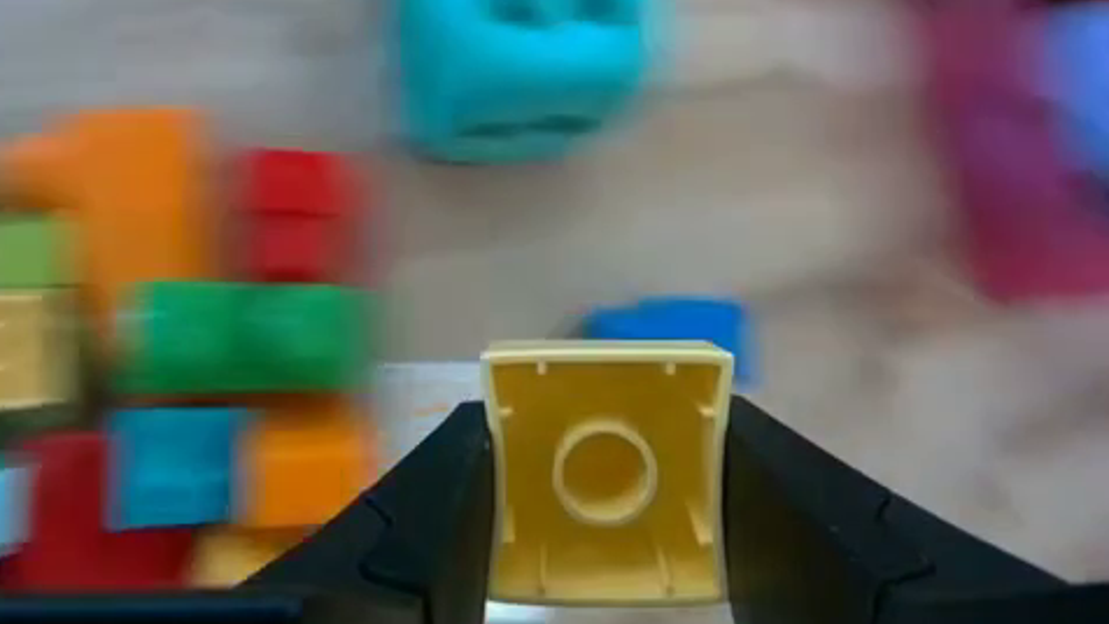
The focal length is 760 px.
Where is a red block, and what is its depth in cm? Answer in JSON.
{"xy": [78, 557], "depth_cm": 19.8}
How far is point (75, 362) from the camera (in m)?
0.22
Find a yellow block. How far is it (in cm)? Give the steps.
Position in the image: (606, 408)
Endpoints: (608, 343), (608, 604)
Size in the image = 604 - 343 = 261 px
True size ≈ 3.4 cm
Depth = focal length * true size / size in the image = 760 * 3.4 / 261 = 9.9 cm
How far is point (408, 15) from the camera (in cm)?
23.8
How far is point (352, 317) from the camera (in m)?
0.22
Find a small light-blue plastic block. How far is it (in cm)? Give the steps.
Position in the image: (171, 441)
Endpoints: (112, 468), (231, 468)
Size in the image = 231 - 112 = 119 px
True size ≈ 3.0 cm
Depth = focal length * true size / size in the image = 760 * 3.0 / 119 = 19.2 cm
